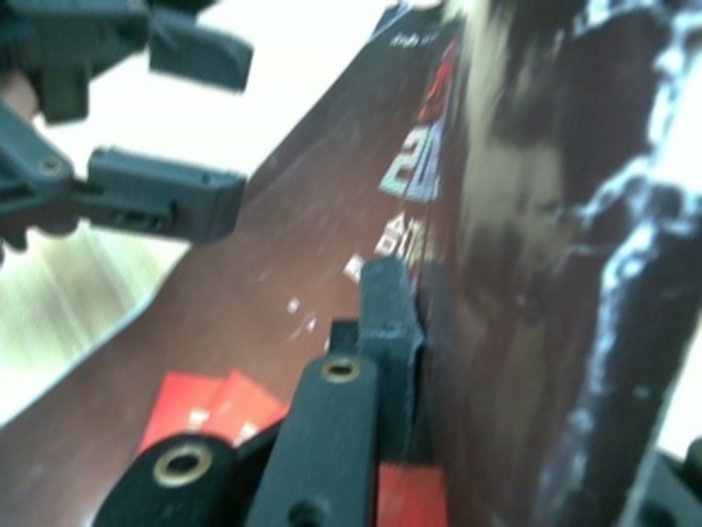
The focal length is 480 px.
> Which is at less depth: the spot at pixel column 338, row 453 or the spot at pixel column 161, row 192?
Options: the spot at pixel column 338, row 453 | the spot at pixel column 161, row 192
the spot at pixel column 338, row 453
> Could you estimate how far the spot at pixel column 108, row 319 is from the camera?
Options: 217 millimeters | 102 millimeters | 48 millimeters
217 millimeters
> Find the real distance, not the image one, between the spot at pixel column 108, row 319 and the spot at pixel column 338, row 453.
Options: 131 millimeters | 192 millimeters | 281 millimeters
192 millimeters
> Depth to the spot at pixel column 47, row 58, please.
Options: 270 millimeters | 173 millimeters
173 millimeters
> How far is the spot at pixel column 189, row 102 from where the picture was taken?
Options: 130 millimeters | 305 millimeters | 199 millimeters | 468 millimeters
305 millimeters
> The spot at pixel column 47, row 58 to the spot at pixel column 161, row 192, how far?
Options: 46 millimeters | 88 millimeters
88 millimeters
